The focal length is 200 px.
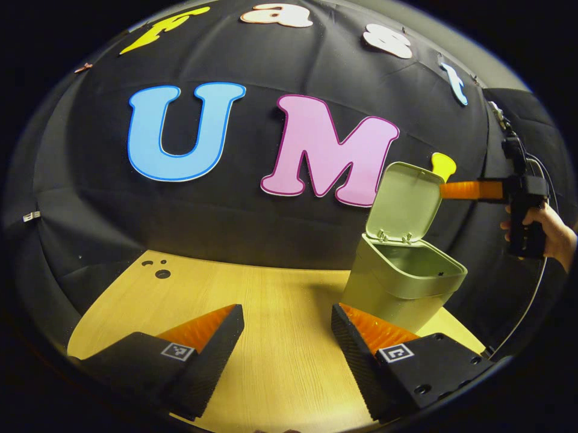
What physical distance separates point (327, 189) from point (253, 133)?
0.252m

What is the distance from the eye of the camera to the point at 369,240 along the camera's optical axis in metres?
0.396

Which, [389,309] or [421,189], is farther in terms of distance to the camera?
[421,189]

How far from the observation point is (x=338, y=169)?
0.476 m

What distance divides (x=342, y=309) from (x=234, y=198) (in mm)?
432

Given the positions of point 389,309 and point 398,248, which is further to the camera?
point 398,248

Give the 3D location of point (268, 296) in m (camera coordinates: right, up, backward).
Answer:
(-0.060, -0.264, -0.512)

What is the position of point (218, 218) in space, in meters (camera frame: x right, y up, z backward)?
(-0.202, -0.004, -0.524)

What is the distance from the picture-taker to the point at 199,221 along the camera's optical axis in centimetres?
52.5

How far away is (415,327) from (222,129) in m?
0.660

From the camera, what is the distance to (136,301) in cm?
34.7

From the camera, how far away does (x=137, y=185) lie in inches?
16.85

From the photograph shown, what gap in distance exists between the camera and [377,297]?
0.912 feet

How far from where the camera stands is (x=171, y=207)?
488 millimetres

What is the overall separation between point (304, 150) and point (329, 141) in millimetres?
69

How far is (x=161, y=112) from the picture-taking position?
310 mm

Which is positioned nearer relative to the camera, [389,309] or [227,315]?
[227,315]

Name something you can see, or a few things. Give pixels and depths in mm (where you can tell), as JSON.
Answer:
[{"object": "wooden table", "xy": [285, 367], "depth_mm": 278}, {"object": "cable", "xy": [531, 300]}, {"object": "green bin", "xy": [402, 282], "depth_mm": 232}]
